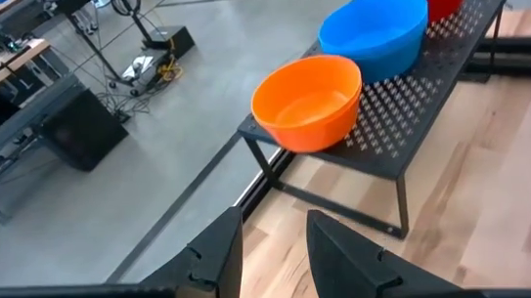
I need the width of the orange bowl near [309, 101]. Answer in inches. about 4.3 in
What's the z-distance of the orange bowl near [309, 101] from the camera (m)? about 0.387 m
